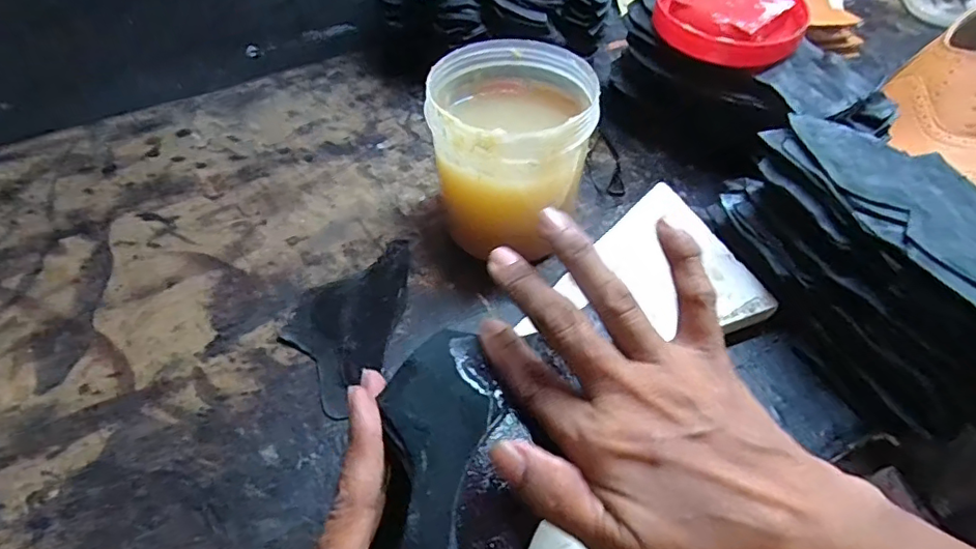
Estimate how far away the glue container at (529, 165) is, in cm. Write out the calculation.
Edge pixels: (528, 39), (528, 261)
Real size ≈ 17.1 cm
Apparent size = 261 − 39 = 222 px
Focal length ≈ 580 px
Distance = focal length × real size / apparent size = 580 × 17.1 / 222 = 44.7 cm
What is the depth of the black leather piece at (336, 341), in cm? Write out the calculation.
Edge pixels: (408, 240), (331, 419)
Real size ≈ 14.4 cm
Apparent size = √((408 − 331)² + (419 − 240)²) = 195 px
Distance = focal length × real size / apparent size = 580 × 14.4 / 195 = 42.8 cm
